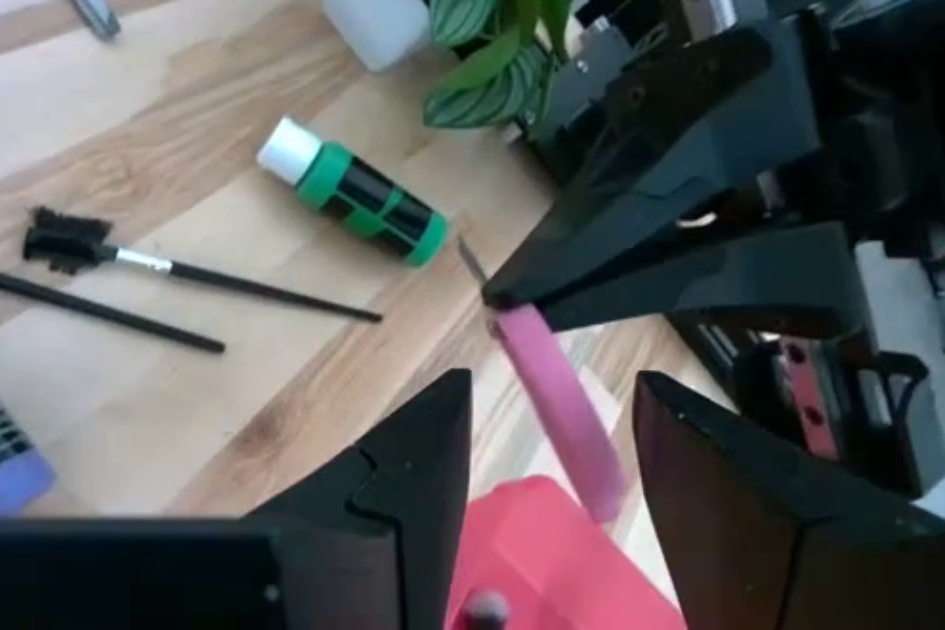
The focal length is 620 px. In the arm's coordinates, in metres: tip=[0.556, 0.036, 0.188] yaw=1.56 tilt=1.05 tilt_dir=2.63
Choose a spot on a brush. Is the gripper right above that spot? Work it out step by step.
Brush: pixel (65, 239)
Spot straight below the gripper: (199, 521)
Error right in the picture: about -0.076 m
Error up in the picture: about 0.095 m
Picture right, in the arm's axes = (cos(yaw), sin(yaw)) = (cos(1.56), sin(1.56)) = (0.011, 1.000)
Picture up, in the arm's axes = (-sin(yaw), cos(yaw)) = (-1.000, 0.011)
Move = error right * picture right + error up * picture up = -0.076 * (0.011, 1.000) + 0.095 * (-1.000, 0.011) = (-0.096, -0.075) m
New position = tip + move = (0.556, 0.036) + (-0.096, -0.075) = (0.460, -0.039) m
Distance to move = sqrt((-0.096)^2 + (-0.075)^2) = 0.122 m
Lined up (within 0.02 m)? 0.122 >= 0.02, so no
